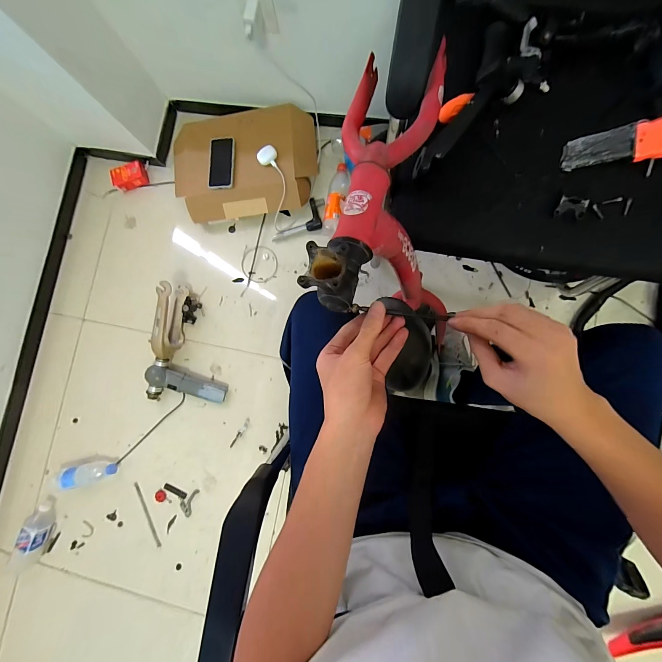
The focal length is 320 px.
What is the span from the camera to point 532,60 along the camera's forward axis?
446 millimetres

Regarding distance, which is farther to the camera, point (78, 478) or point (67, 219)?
point (67, 219)

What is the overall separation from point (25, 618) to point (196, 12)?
1961mm

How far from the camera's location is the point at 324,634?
0.893 feet

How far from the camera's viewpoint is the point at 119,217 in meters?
1.105

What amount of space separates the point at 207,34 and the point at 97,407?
118.8 cm

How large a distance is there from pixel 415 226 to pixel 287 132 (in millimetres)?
636

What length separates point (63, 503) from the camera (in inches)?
40.07

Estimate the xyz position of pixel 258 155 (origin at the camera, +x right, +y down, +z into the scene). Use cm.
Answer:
(-21.5, -52.4, 94.5)

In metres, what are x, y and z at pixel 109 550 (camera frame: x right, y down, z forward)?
(-0.701, 0.694, 1.003)

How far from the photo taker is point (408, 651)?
24.3cm

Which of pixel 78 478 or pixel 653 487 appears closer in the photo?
pixel 653 487

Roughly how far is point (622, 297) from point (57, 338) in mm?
1767

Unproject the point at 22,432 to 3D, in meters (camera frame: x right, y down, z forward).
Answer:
(-1.050, 0.347, 1.079)

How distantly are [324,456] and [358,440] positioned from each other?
36 mm

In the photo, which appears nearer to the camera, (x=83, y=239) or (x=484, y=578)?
(x=484, y=578)

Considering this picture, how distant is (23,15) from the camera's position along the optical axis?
2.152 ft

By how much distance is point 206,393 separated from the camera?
0.979 m

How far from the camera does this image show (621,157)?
0.485 metres

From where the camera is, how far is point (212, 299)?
1.037 meters

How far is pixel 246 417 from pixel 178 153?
34.18 inches

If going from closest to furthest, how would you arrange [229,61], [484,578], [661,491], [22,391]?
[661,491]
[484,578]
[229,61]
[22,391]

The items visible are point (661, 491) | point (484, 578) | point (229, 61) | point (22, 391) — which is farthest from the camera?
point (22, 391)
